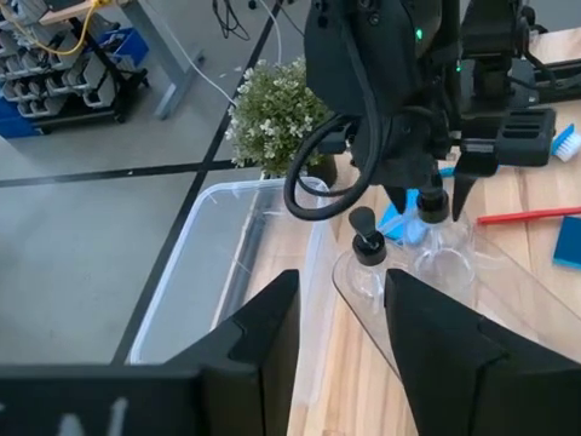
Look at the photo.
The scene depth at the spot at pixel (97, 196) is 2.497 m.
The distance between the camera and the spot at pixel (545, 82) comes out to 0.597 m.
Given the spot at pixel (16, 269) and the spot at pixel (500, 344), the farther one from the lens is the spot at pixel (16, 269).
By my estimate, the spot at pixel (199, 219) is 0.525 m from the camera.
